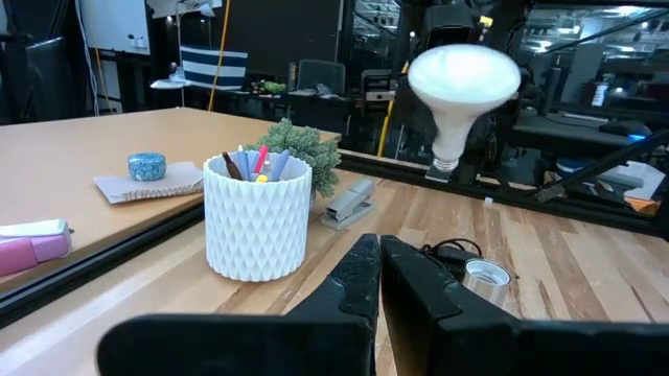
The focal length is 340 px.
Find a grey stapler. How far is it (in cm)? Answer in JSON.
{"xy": [349, 208], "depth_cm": 53.2}
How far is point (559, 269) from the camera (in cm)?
47.1
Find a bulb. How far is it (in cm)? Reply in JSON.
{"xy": [463, 74], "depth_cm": 26.8}
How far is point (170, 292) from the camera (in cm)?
34.9
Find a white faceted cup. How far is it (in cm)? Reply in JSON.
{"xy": [256, 213], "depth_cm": 33.8}
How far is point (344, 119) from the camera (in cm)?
224.2
